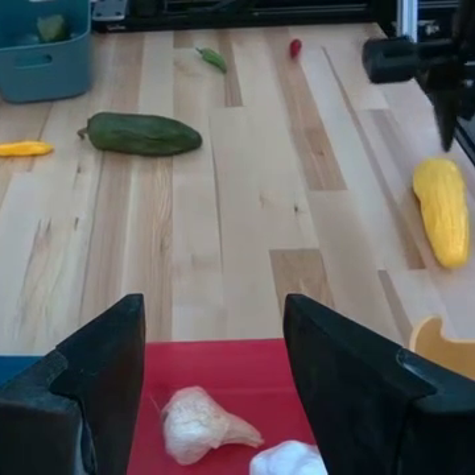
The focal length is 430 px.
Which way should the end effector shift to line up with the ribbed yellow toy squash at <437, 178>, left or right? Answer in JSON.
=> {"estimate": "right"}
